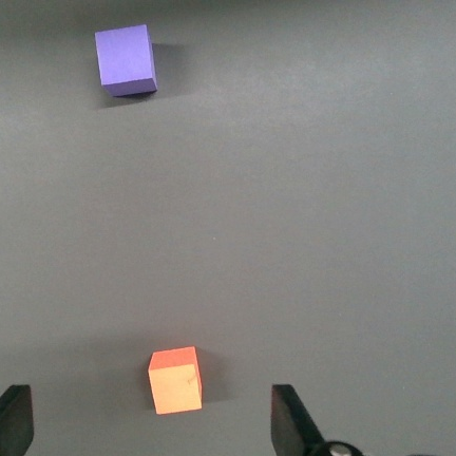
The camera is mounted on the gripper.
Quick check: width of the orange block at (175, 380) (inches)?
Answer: I'd estimate 2.6 inches.
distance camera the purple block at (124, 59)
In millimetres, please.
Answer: The purple block at (124, 59) sits about 471 millimetres away.
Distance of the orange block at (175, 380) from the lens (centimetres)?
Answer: Around 52.8 centimetres.
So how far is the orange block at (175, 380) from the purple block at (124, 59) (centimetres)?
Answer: I'd say 39.7 centimetres.
